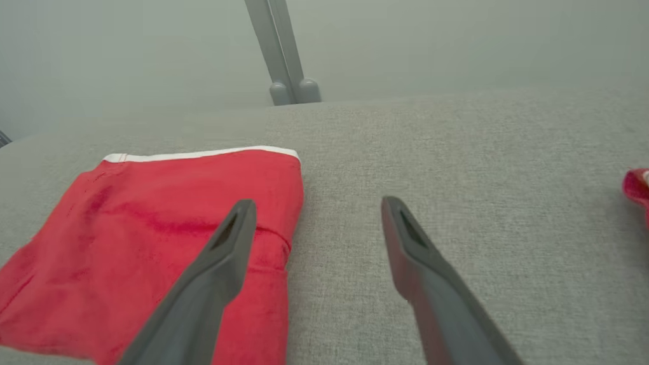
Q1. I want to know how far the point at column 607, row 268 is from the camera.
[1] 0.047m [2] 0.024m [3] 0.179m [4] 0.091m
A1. 3

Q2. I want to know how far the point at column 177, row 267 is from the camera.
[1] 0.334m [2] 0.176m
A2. 2

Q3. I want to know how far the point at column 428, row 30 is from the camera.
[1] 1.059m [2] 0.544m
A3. 2

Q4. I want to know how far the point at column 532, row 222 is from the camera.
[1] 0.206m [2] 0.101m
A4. 1

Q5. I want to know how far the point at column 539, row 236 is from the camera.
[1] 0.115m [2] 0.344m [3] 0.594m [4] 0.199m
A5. 4

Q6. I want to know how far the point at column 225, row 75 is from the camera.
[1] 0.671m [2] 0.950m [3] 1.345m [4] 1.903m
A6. 1

